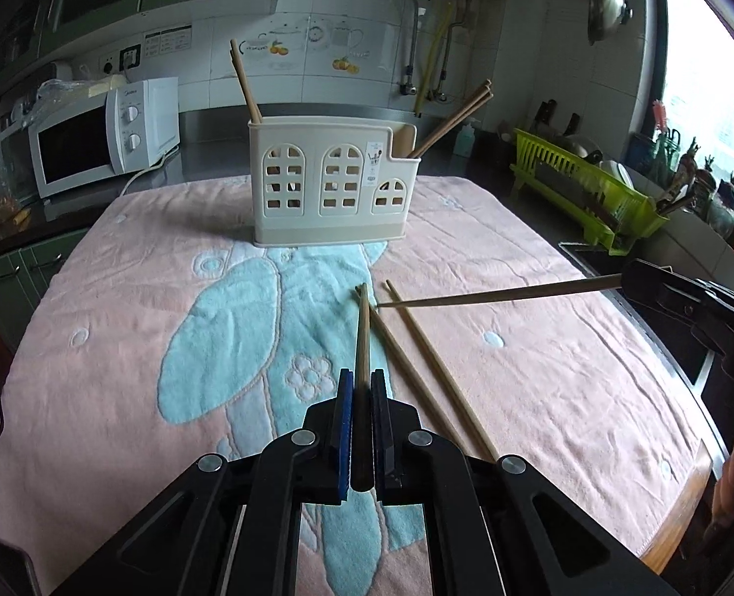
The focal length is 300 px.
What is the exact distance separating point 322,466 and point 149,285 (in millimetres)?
290

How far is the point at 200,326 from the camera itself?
0.232 meters

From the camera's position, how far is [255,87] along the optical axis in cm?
80.4

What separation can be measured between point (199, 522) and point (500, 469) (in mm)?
74

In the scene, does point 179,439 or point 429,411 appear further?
point 429,411

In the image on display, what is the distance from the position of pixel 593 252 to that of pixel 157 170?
106.3 cm

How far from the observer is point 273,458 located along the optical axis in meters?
0.070

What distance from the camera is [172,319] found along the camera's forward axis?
0.231 metres

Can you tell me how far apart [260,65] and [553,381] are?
1.142 meters

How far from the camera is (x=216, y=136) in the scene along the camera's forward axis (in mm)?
854

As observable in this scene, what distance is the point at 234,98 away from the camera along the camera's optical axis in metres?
0.803

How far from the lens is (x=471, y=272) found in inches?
13.48

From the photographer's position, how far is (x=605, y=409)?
213 mm

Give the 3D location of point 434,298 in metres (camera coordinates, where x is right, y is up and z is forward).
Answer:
(0.062, 0.000, 0.275)

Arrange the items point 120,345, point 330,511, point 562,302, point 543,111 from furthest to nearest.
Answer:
point 543,111 > point 562,302 > point 120,345 > point 330,511

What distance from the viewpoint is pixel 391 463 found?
72 millimetres

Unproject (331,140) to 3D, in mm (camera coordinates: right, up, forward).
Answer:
(-36, 158, 275)

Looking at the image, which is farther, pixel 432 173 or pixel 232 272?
pixel 432 173

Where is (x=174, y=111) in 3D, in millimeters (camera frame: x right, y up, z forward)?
(-593, 582, 665)

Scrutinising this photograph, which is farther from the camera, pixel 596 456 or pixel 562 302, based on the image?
pixel 562 302

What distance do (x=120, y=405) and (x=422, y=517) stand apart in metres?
0.223

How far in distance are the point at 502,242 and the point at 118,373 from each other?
0.500 m

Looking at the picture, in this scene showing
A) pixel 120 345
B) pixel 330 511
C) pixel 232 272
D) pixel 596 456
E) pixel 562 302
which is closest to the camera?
pixel 330 511
